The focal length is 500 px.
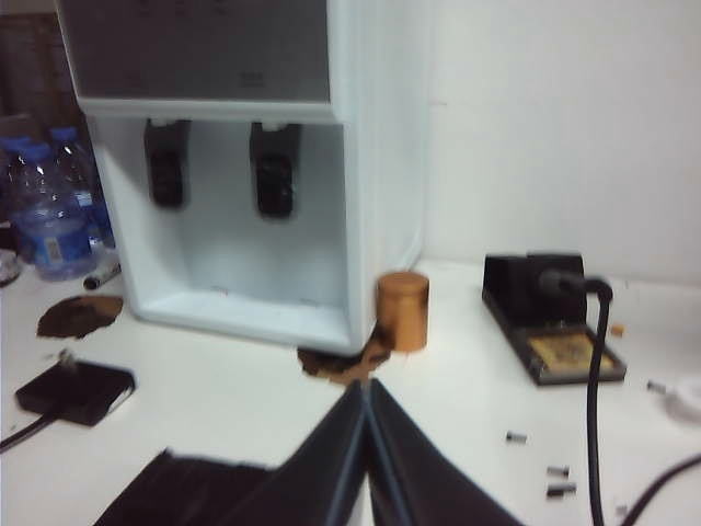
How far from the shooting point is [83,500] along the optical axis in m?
0.31

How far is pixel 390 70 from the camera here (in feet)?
1.33

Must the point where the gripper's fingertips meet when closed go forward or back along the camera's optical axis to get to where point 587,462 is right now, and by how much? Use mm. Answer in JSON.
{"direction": "forward", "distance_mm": 202}

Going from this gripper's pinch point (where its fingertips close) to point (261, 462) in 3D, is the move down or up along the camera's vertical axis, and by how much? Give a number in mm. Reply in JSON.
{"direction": "down", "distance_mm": 98}

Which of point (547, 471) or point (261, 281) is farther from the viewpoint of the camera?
point (261, 281)

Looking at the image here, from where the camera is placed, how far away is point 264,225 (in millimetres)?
454

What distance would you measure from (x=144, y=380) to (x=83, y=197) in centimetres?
32.4

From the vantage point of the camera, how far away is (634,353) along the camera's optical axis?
434mm

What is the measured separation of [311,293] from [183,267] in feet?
0.46

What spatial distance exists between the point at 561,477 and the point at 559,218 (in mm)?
333

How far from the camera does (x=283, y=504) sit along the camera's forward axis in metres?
0.07

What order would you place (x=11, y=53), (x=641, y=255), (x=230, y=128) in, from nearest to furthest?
(x=230, y=128)
(x=641, y=255)
(x=11, y=53)

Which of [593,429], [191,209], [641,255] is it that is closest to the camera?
[593,429]

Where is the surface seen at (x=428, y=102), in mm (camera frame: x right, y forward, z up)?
(81, 560, 179)

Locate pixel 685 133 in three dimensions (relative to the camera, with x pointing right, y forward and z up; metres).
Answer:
(0.328, 0.499, 0.128)

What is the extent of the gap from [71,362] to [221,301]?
0.14 metres

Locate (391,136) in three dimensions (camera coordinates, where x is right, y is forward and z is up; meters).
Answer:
(0.030, 0.430, 0.108)

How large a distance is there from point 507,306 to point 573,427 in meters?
0.13

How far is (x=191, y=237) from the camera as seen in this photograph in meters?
0.49

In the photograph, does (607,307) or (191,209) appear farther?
(191,209)

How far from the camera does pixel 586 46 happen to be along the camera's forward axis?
49.5cm

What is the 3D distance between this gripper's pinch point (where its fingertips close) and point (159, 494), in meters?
0.21

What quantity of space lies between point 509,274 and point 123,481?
1.111ft

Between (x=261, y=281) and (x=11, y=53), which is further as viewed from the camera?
(x=11, y=53)

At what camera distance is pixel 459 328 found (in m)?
0.47

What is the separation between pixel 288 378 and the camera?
1.357ft

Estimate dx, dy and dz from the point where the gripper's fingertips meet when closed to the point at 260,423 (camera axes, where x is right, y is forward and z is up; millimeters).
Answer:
(-62, 272, -82)
